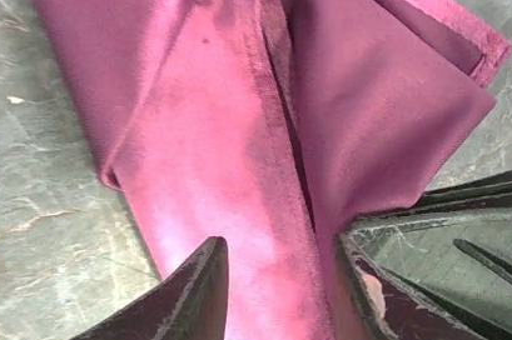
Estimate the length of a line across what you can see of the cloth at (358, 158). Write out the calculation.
Physical size: about 12.3 cm
Edge pixels: (145, 240), (490, 109)
Size in pixels = sqrt((490 - 145)^2 + (240 - 109)^2) = 369 px
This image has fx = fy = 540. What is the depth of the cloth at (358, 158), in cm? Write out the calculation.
Distance = focal length * physical size / size in pixels = 540 * 12.3 / 369 = 18.0 cm
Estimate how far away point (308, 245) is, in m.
0.201
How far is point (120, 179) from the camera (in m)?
0.180
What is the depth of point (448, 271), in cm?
17.1
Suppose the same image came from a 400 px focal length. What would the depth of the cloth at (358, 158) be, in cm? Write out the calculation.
Distance = focal length * physical size / size in pixels = 400 * 12.3 / 369 = 13.3 cm
